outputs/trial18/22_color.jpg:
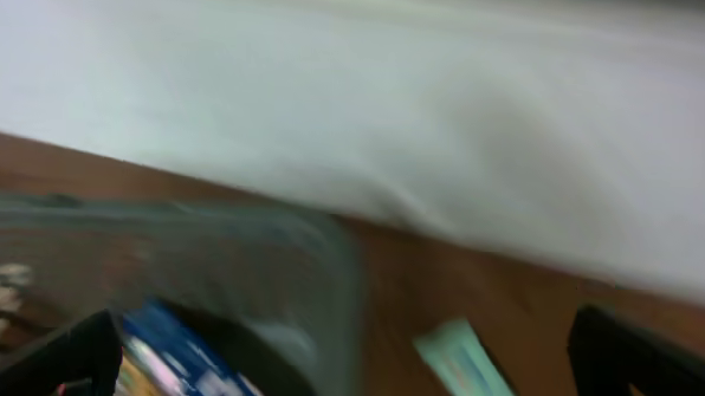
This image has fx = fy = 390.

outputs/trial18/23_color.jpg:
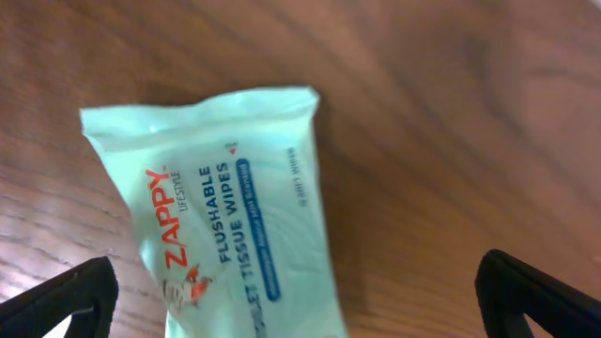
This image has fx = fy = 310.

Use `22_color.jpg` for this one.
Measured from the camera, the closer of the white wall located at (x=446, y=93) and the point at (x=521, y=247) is the white wall located at (x=446, y=93).
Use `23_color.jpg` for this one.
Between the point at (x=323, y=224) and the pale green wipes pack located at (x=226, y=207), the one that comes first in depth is the pale green wipes pack located at (x=226, y=207).
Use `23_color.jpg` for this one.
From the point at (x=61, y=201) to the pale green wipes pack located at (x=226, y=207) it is seventy millimetres.
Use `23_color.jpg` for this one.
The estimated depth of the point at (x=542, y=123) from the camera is one hundred seventy-two millimetres.
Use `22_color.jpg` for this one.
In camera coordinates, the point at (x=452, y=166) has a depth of four hundred eighty-two millimetres.
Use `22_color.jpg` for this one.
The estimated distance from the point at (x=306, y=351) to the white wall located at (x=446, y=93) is three hundred sixty-three millimetres.
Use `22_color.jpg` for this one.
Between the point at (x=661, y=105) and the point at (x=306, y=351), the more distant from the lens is the point at (x=306, y=351).
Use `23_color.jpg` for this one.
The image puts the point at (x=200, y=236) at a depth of one hundred twenty-two millimetres.
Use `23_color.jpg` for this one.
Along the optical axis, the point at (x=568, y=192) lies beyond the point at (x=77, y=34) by fifty-one millimetres.
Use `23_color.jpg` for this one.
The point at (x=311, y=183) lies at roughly one hundred forty millimetres from the camera.
